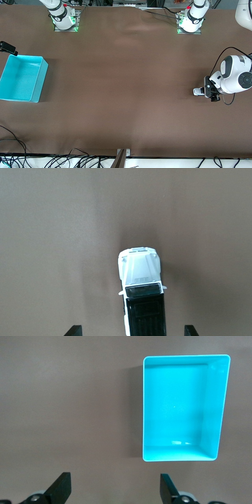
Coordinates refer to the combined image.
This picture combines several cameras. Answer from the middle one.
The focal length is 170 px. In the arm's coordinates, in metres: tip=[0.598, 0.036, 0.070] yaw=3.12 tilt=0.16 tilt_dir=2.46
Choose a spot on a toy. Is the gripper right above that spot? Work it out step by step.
Toy: at (142, 306)
Where the gripper would land: (132, 315)
Gap right in the picture ≈ 0.011 m
Gap up in the picture ≈ 0.010 m
Picture right, in the arm's axes = (cos(yaw), sin(yaw)) = (cos(3.12), sin(3.12)) = (-1.000, 0.022)
Picture up, in the arm's axes = (-sin(yaw), cos(yaw)) = (-0.022, -1.000)
Move = gap right * picture right + gap up * picture up = 0.011 * (-1.000, 0.022) + 0.010 * (-0.022, -1.000) = (-0.011, -0.010) m
New position = tip + move = (0.598, 0.036) + (-0.011, -0.010) = (0.587, 0.026) m
Distance to move = sqrt((-0.011)^2 + (-0.010)^2) = 0.015 m
Lined up (within 0.02 m)? 0.015 < 0.02, so yes
